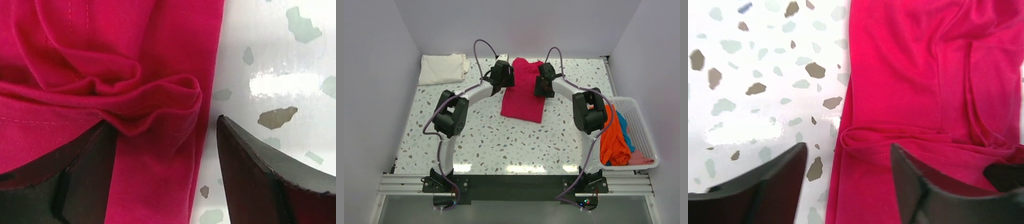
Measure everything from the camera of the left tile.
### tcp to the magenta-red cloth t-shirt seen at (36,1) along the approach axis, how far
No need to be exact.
2 centimetres more.

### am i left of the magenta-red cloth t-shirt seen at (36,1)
no

